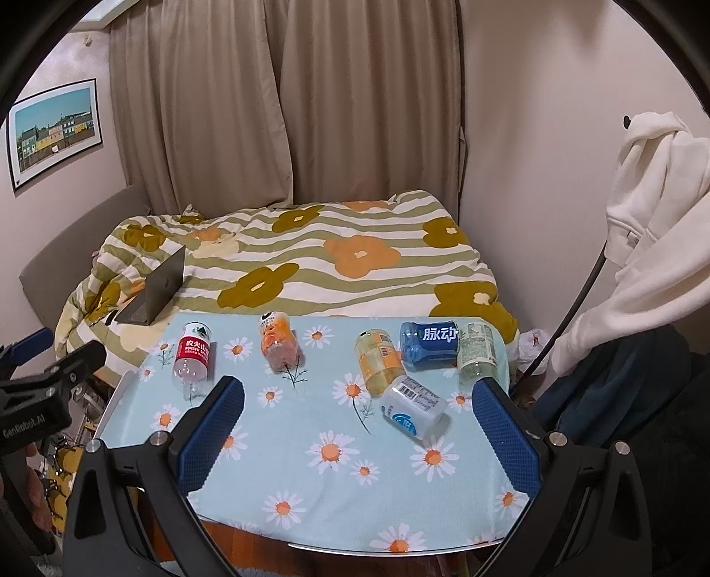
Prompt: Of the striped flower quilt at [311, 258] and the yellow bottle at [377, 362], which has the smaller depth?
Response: yellow bottle

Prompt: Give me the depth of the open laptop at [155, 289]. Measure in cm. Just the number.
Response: 78.5

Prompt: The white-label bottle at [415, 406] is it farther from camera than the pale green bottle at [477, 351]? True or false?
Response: false

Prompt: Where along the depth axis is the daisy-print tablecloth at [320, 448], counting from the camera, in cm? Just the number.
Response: 32.7

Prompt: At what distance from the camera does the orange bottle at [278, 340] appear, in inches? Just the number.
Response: 16.0

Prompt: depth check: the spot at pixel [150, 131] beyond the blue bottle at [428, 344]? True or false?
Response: true

